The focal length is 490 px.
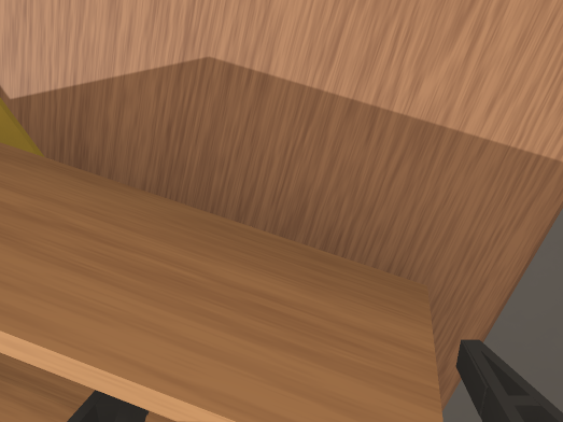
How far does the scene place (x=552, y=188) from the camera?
154 mm

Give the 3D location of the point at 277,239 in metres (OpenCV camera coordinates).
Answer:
(-0.002, 0.010, 0.174)

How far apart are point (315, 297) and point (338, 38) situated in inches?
3.09

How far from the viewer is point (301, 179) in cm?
16.9

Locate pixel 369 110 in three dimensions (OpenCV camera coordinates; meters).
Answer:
(0.028, -0.032, 0.154)

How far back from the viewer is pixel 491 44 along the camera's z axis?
140 millimetres

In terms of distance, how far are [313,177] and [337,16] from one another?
0.169ft

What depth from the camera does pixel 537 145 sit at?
0.489ft

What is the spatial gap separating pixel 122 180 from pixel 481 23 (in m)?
0.131

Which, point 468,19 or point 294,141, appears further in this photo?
point 294,141

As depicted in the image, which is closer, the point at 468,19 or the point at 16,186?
the point at 468,19

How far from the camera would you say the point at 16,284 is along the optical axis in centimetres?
12.2

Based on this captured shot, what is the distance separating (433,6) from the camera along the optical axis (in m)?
0.139

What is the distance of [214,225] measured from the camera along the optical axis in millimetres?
172

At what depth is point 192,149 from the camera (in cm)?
17.2

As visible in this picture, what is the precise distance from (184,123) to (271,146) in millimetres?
32
